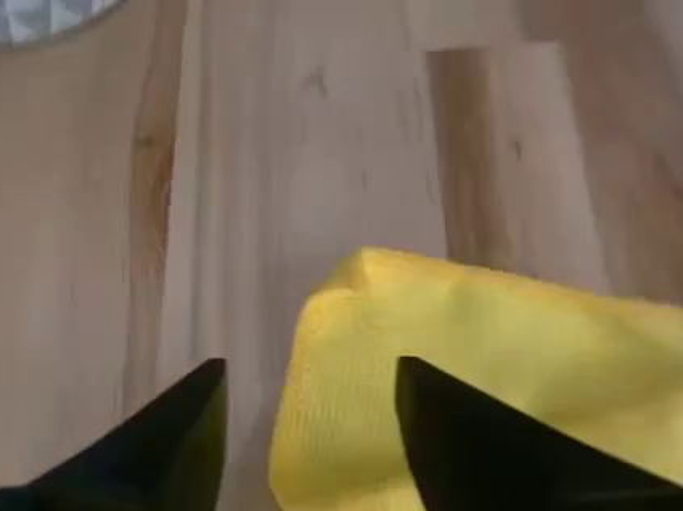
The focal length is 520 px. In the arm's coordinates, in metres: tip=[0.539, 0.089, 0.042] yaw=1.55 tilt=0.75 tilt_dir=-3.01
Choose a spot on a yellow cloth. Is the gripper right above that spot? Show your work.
Yellow cloth: at (642, 375)
Spot straight below the gripper: (321, 405)
Gap right in the image ≈ 0.080 m
Gap up in the image ≈ 0.006 m
Image right, in the arm's axes = (cos(yaw), sin(yaw)) = (cos(1.55), sin(1.55)) = (0.021, 1.000)
Image up, in the arm's axes = (-sin(yaw), cos(yaw)) = (-1.000, 0.021)
Move = gap right × image right + gap up × image up = 0.080 × (0.021, 1.000) + 0.006 × (-1.000, 0.021) = (-0.004, 0.080) m
Goal = tip + move = (0.539, 0.089) + (-0.004, 0.080) = (0.535, 0.169) m
Length of the move = √((-0.004)² + 0.080²) = 0.080 m
Lined up (within 0.02 m)? 0.080 ≥ 0.02, so no
